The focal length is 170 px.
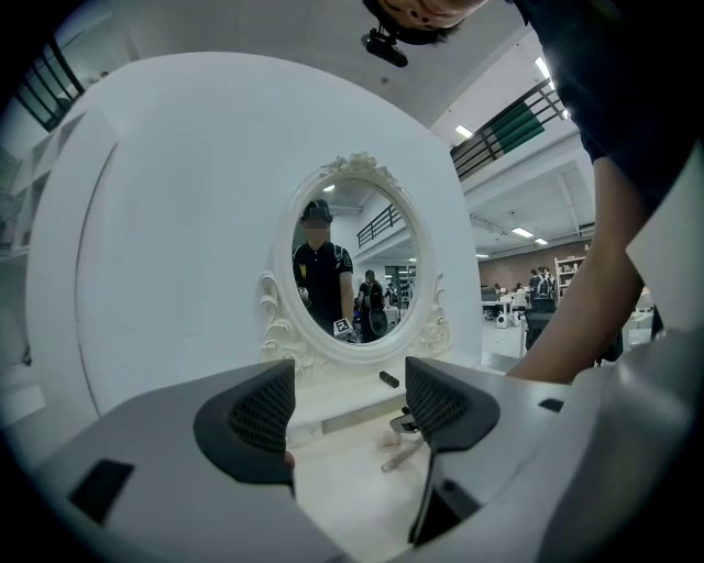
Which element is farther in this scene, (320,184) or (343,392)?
(320,184)

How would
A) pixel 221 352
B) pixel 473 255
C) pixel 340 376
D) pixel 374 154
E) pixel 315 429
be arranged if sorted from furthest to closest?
pixel 473 255 → pixel 374 154 → pixel 340 376 → pixel 221 352 → pixel 315 429

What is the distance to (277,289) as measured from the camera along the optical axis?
1.363ft

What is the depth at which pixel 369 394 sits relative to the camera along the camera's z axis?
0.39 metres

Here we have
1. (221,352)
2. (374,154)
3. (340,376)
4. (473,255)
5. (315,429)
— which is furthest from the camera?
(473,255)

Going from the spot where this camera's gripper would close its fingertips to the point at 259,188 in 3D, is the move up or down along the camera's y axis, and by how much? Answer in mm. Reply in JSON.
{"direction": "up", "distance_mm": 325}

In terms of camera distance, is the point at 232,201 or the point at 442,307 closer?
the point at 232,201

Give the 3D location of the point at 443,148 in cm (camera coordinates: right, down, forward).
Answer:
(59.9, -83.2, 82.7)

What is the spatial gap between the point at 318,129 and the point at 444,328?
0.93 metres

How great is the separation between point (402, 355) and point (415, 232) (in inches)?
18.20

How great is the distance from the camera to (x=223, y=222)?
0.40 m

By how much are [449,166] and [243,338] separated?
1.28 m

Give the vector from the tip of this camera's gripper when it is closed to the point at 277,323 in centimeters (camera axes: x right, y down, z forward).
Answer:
(-20.0, 6.8, 29.8)

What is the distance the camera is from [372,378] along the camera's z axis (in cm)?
47.1

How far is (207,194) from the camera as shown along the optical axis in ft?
1.26

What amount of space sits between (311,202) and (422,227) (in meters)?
0.42

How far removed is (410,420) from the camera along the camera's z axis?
251 millimetres

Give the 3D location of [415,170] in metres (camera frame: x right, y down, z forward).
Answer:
(0.299, -0.497, 0.665)

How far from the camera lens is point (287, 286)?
0.43 metres

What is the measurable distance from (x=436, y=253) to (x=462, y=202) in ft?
1.51

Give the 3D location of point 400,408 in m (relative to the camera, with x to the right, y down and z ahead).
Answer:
(0.152, 0.399, 0.418)

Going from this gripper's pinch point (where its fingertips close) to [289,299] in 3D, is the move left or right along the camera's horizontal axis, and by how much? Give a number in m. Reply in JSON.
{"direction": "left", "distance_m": 0.170}

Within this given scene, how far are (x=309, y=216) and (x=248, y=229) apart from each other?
190mm

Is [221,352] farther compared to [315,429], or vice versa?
[221,352]

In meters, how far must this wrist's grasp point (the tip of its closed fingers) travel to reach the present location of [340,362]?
0.39

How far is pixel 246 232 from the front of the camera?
41.1 centimetres

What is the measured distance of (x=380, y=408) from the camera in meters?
0.43
